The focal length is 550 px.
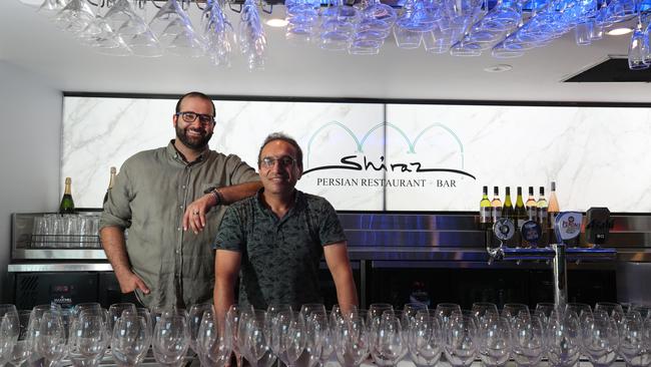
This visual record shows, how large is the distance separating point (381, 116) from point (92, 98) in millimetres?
2251

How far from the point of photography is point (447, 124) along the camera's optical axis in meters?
4.45

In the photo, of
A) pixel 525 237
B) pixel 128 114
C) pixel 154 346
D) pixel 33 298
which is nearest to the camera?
pixel 154 346

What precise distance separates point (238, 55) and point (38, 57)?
1258mm

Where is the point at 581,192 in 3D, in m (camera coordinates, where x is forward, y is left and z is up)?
(4.45, -2.05, -0.07)

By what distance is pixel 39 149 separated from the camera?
3.98 metres

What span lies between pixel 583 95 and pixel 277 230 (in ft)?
10.4

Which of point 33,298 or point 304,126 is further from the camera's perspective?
point 304,126

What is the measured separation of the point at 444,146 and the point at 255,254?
109 inches

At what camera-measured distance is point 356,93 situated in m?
4.22

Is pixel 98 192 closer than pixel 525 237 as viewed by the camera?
No

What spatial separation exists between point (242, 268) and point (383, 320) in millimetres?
885

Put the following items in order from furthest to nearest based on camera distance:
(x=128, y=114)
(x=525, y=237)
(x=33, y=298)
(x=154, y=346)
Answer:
(x=128, y=114)
(x=33, y=298)
(x=525, y=237)
(x=154, y=346)

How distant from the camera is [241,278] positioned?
2068 millimetres

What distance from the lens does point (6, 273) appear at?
12.0ft

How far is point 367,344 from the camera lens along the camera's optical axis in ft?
4.14

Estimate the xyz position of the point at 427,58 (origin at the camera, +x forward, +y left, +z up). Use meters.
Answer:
(3.23, -0.59, 0.73)

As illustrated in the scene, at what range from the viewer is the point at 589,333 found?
1315mm

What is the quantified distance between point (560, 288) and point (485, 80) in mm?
2086

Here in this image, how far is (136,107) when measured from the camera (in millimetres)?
4312

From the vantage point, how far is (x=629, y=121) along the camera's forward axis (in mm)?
4473

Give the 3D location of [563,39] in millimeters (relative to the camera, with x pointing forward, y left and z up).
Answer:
(2859, -1226, 741)

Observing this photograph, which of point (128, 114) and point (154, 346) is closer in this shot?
point (154, 346)
